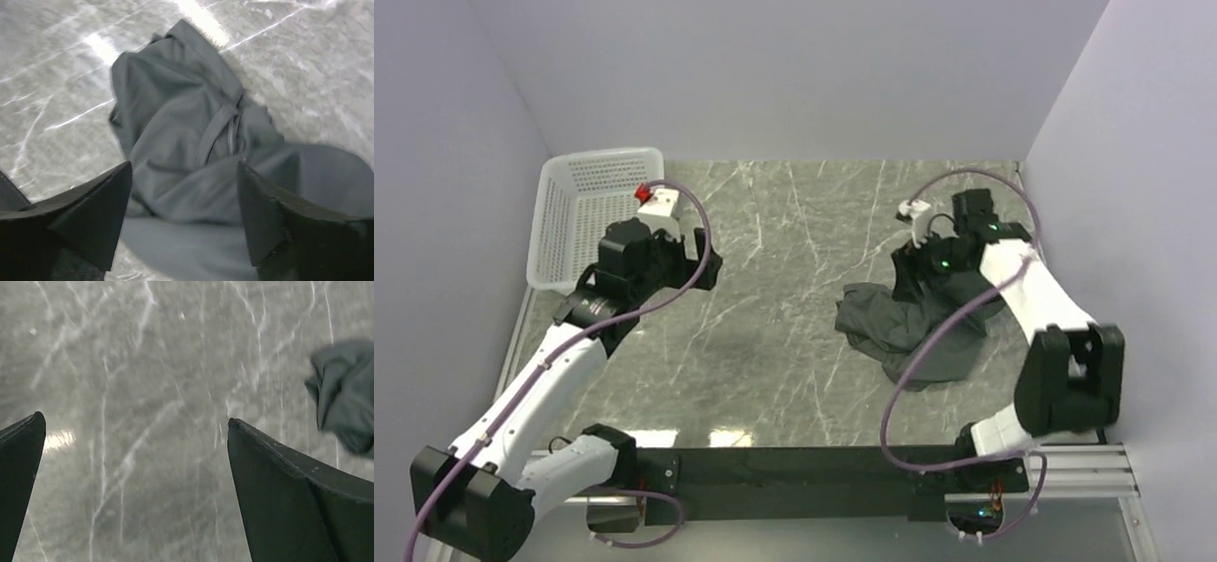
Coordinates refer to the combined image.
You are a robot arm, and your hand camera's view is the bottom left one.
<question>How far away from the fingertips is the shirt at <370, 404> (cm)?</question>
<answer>Roughly 36.4 centimeters</answer>
